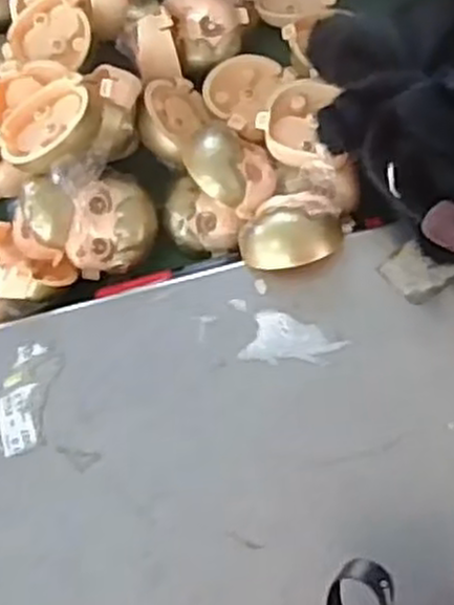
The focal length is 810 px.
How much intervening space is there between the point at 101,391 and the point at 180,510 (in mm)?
64

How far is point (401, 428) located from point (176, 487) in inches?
3.79

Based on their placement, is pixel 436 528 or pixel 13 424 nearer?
pixel 436 528

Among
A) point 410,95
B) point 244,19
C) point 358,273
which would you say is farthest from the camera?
point 244,19

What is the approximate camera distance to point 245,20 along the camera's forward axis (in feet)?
1.39

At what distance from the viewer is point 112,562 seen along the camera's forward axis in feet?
1.15

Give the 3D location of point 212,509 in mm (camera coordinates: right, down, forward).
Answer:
(-5, 82, 347)

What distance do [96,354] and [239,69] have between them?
0.17 metres

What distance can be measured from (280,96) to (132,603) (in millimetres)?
233

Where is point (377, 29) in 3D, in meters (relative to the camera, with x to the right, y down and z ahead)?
(0.068, -0.124, 0.349)

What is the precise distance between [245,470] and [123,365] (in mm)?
73

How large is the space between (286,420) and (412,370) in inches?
2.28

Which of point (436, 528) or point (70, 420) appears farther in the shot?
point (70, 420)

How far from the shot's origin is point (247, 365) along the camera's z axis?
1.198 ft

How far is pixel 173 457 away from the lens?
35.7 cm

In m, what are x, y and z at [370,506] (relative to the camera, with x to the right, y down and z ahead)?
(0.059, 0.082, 0.339)

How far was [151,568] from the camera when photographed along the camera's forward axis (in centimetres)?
34.5

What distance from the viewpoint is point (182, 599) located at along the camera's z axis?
0.34 metres

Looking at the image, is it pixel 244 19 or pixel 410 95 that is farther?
pixel 244 19

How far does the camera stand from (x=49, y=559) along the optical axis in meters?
0.35

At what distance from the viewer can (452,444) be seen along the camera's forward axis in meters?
0.34

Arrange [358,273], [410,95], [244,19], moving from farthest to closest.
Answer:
[244,19], [358,273], [410,95]

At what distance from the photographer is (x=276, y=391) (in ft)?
1.18
